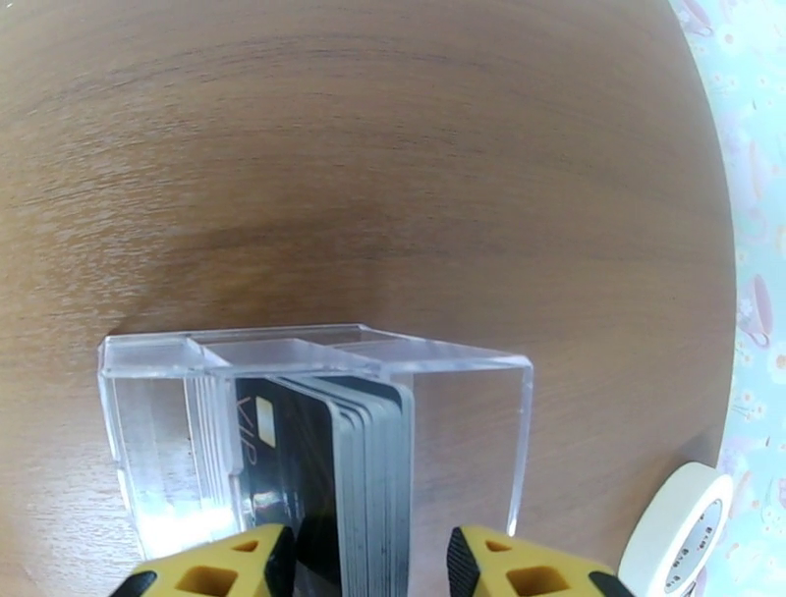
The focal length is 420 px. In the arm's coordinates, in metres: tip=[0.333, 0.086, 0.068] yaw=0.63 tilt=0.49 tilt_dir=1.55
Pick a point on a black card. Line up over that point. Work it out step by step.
Black card: pixel (288, 481)
Where the gripper would land: (393, 532)
Gap right in the image ≈ -0.023 m
Gap up in the image ≈ 0.012 m
Image right, in the arm's axes = (cos(yaw), sin(yaw)) = (cos(0.63), sin(0.63)) = (0.808, 0.589)
Image up, in the arm's axes = (-sin(yaw), cos(yaw)) = (-0.589, 0.808)
Move = gap right · image right + gap up · image up = -0.023 · (0.808, 0.589) + 0.012 · (-0.589, 0.808) = (-0.026, -0.004) m
Target = tip + move = (0.333, 0.086) + (-0.026, -0.004) = (0.307, 0.082) m
Length of the move = √((-0.026)² + (-0.004)²) = 0.026 m
Lined up before moving (within 0.02 m)? 0.026 ≥ 0.02, so no
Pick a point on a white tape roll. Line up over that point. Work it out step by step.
White tape roll: pixel (675, 535)
Where the gripper would land: (393, 532)
Gap right in the image ≈ 0.198 m
Gap up in the image ≈ -0.094 m
Image right, in the arm's axes = (cos(yaw), sin(yaw)) = (cos(0.63), sin(0.63)) = (0.808, 0.589)
Image up, in the arm's axes = (-sin(yaw), cos(yaw)) = (-0.589, 0.808)
Move = gap right · image right + gap up · image up = 0.198 · (0.808, 0.589) + (-0.094) · (-0.589, 0.808) = (0.215, 0.041) m
Target = tip + move = (0.333, 0.086) + (0.215, 0.041) = (0.548, 0.127) m
Length of the move = √(0.215² + 0.041²) = 0.219 m
Lined up before moving (within 0.02 m)? 0.219 ≥ 0.02, so no
